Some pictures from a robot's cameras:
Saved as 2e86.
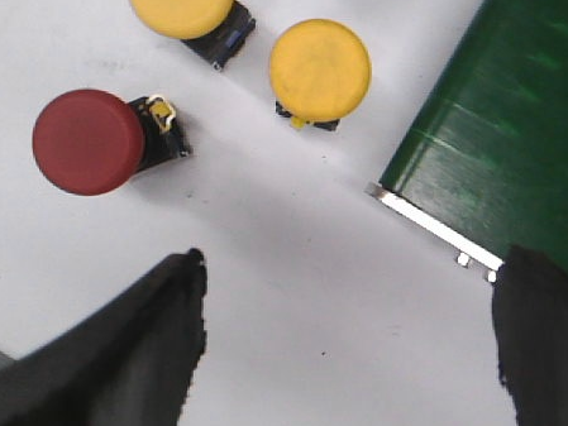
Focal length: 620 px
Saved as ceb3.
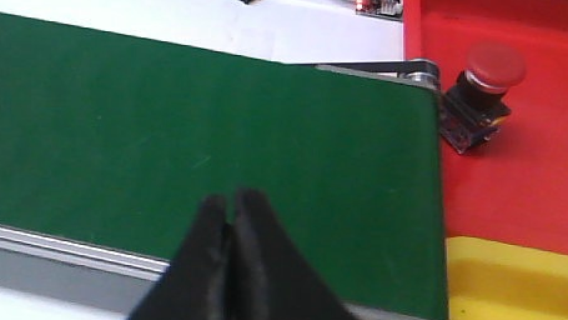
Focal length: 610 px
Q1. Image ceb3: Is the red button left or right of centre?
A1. right

